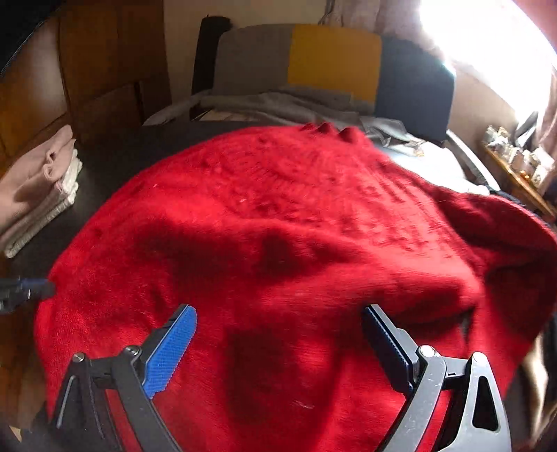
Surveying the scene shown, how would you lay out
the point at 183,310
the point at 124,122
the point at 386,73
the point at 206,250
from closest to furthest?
the point at 183,310, the point at 206,250, the point at 386,73, the point at 124,122

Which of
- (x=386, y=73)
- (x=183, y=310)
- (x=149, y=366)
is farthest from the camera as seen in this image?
(x=386, y=73)

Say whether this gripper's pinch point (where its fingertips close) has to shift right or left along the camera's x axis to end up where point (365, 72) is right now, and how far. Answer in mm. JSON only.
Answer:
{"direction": "right", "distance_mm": 361}

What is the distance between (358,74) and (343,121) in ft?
0.909

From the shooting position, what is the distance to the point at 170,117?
656 mm

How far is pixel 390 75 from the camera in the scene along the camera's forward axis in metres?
0.590

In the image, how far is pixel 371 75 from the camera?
0.618m

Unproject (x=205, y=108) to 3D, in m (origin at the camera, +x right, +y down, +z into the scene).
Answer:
(-0.317, -0.599, 0.782)

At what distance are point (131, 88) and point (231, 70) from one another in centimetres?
58.7

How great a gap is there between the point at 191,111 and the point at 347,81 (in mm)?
674

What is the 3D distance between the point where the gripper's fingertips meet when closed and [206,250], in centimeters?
6.7

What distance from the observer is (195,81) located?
0.880 metres

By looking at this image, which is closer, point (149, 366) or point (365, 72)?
point (149, 366)

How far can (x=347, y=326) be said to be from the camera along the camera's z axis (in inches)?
4.93

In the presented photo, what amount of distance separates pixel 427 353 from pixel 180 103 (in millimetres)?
1036

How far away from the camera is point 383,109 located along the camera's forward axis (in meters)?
0.686

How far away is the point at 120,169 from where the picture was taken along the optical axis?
0.340 meters

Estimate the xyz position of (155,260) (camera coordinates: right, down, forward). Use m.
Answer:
(-0.101, 0.015, 0.160)

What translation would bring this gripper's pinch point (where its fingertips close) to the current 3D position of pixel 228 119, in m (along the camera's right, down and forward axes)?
(-0.177, -0.491, 0.554)

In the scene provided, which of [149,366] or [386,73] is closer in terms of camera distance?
[149,366]

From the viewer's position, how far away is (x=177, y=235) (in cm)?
15.7

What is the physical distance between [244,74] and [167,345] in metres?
1.077

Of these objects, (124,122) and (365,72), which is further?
(124,122)

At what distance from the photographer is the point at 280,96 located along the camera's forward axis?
694mm

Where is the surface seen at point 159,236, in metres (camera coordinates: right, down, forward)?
(-0.096, -0.005, 0.157)

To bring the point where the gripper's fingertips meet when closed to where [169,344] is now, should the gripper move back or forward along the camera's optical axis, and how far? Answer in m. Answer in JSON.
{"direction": "back", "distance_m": 0.048}

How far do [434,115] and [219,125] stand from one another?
87.6 centimetres
